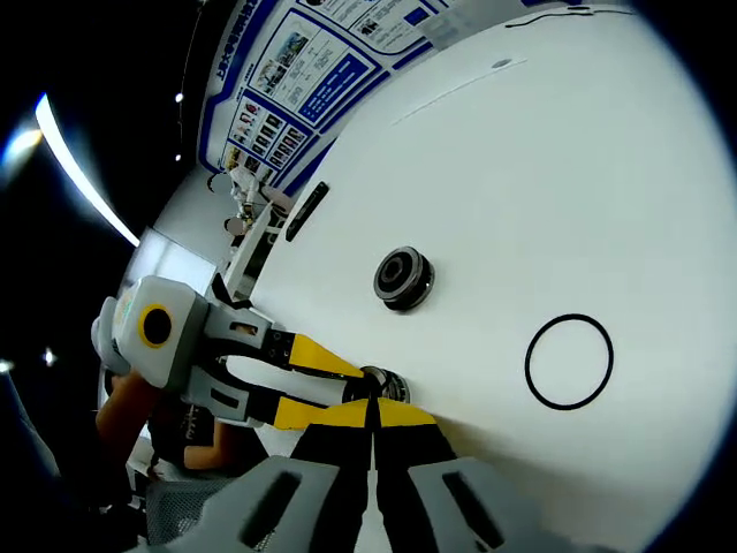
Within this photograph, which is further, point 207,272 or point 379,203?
point 207,272

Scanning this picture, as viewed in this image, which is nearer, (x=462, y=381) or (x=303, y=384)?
(x=462, y=381)

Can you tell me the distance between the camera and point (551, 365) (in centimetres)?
8.2

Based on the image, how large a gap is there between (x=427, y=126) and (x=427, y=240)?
0.223 metres

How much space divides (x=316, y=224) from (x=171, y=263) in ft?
13.409

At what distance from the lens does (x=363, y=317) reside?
200 mm

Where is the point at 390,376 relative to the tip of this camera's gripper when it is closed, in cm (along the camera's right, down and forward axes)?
(0.6, -1.0, 0.7)

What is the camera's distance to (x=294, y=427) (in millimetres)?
118

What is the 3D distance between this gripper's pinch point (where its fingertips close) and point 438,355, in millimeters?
40

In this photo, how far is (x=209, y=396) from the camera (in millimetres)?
123

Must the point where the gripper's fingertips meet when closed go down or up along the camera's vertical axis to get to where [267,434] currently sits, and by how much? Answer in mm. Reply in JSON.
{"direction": "down", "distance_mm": 117}

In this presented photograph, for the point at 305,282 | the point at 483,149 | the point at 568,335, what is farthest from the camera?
the point at 305,282

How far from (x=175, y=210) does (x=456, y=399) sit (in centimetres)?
466.9

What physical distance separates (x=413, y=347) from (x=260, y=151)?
3.488 meters

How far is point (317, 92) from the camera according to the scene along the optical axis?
5.829ft

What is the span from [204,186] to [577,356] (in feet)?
15.571

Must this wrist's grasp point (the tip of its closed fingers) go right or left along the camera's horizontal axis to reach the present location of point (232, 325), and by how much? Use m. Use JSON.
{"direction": "left", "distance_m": 0.101}

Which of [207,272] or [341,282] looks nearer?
[341,282]

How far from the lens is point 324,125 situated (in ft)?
7.096

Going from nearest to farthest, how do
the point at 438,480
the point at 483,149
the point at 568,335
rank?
the point at 438,480, the point at 568,335, the point at 483,149

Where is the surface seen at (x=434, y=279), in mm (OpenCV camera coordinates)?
(41, -4, 161)

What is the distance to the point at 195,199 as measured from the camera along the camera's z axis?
3.183 metres

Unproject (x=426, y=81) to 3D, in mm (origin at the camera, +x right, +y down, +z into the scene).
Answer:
(129, -496, 426)

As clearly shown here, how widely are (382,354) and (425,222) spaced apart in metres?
0.111

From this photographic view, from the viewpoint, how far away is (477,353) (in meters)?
0.115

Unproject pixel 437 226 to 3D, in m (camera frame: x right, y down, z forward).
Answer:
(0.050, -0.046, 0.183)

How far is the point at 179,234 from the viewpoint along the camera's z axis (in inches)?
120.09
